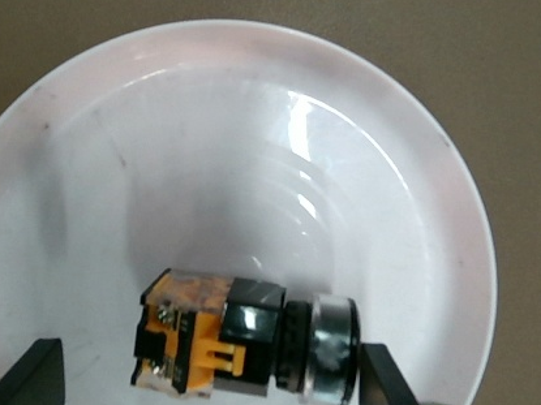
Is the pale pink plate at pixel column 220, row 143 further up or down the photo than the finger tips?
In the photo, the pale pink plate at pixel column 220, row 143 appears further up.
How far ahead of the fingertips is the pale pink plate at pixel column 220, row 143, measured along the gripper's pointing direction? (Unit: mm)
About 19mm along the axis.
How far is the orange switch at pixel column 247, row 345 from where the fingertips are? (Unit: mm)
It measures 26mm.
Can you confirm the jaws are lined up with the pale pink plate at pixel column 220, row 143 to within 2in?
no
